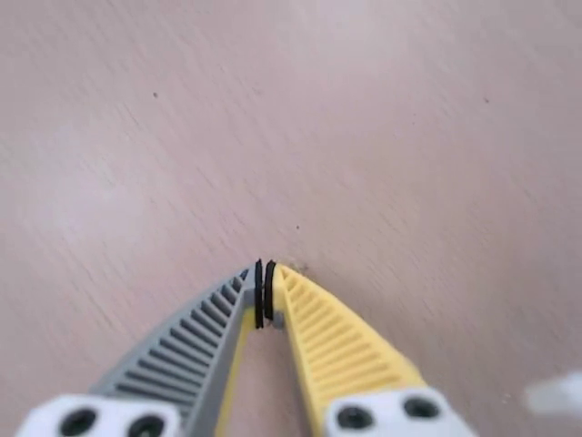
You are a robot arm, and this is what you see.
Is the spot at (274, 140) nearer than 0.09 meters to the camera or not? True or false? false
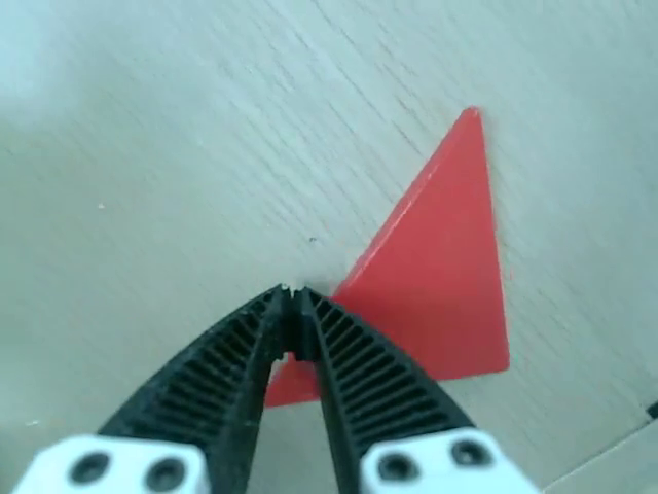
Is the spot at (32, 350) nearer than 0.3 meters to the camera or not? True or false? true
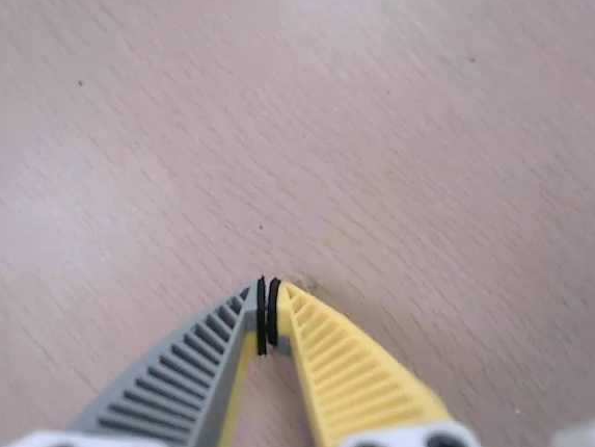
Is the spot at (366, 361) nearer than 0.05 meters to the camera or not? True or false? false
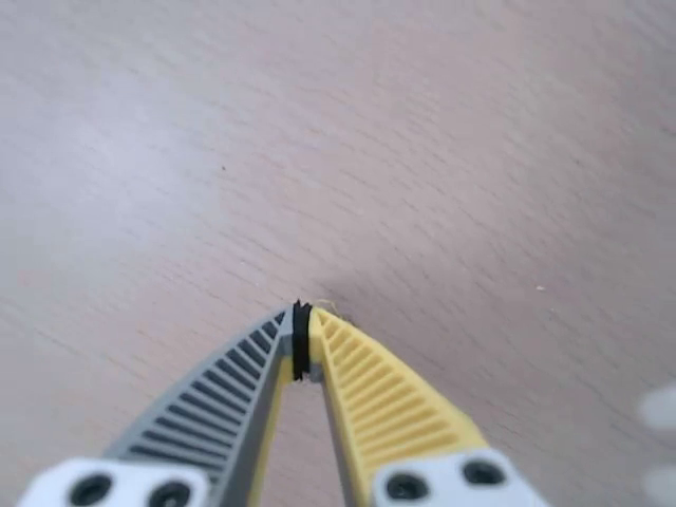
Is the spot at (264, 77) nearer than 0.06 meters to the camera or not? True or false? false
